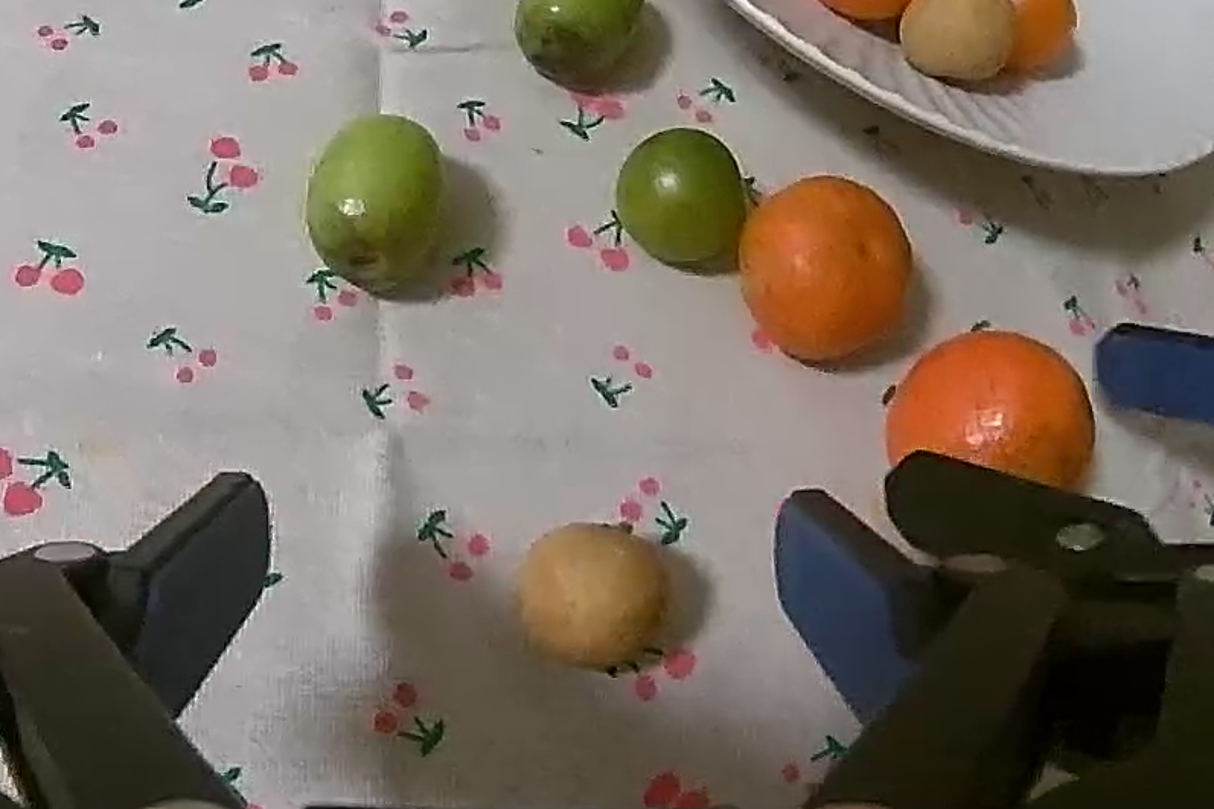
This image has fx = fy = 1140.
- From the camera's view, which of right or left makes the statement 'the small tan fruit at (594, 584) lies to the ___ of the orange fruit at (823, 247)' untrue?
(A) left (B) right
- (B) right
- To put a marker next to the small tan fruit at (594, 584) on the side farthest from the orange fruit at (823, 247), should it go on the right or left of the small tan fruit at (594, 584) in the photo?
(A) right (B) left
- (B) left
- Zoomed in at the top of this image and scrolling down, which of the small tan fruit at (594, 584) or the orange fruit at (823, 247) comes into view first?
(A) the small tan fruit (B) the orange fruit
- (B) the orange fruit
